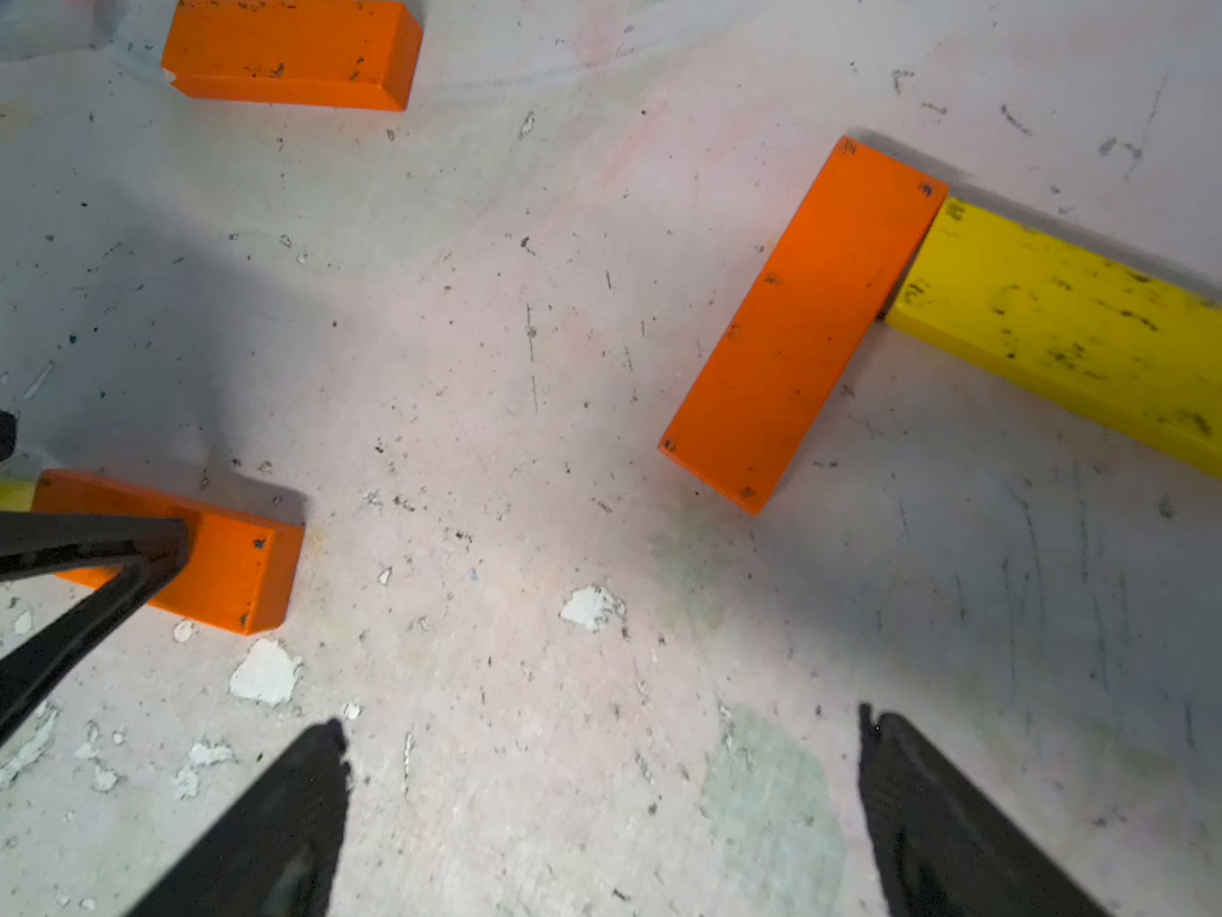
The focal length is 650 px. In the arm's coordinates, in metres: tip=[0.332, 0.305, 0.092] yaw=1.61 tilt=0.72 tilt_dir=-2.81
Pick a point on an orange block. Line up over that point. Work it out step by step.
Orange block: pixel (844, 253)
Going straight down, the gripper lands at: (664, 655)
Error right in the picture ≈ 0.049 m
Error up in the picture ≈ 0.092 m
Picture right, in the arm's axes = (cos(yaw), sin(yaw)) = (cos(1.61), sin(1.61)) = (-0.039, 0.999)
Picture up, in the arm's axes = (-sin(yaw), cos(yaw)) = (-0.999, -0.039)
Move = error right × picture right + error up × picture up = 0.049 × (-0.039, 0.999) + 0.092 × (-0.999, -0.039) = (-0.094, 0.045) m
Target = tip + move = (0.332, 0.305) + (-0.094, 0.045) = (0.238, 0.350) m
Distance to move = √((-0.094)² + 0.045²) = 0.104 m
Lined up already (within 0.02 m)? 0.104 ≥ 0.02, so no
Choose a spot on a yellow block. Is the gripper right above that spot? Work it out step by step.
Yellow block: pixel (1178, 369)
Going straight down, the gripper lands at: (664, 655)
Error right in the picture ≈ 0.114 m
Error up in the picture ≈ 0.063 m
Picture right, in the arm's axes = (cos(yaw), sin(yaw)) = (cos(1.61), sin(1.61)) = (-0.039, 0.999)
Picture up, in the arm's axes = (-sin(yaw), cos(yaw)) = (-0.999, -0.039)
Move = error right × picture right + error up × picture up = 0.114 × (-0.039, 0.999) + 0.063 × (-0.999, -0.039) = (-0.067, 0.111) m
Target = tip + move = (0.332, 0.305) + (-0.067, 0.111) = (0.265, 0.416) m
Distance to move = √((-0.067)² + 0.111²) = 0.130 m
Lined up (within 0.02 m)? 0.130 ≥ 0.02, so no
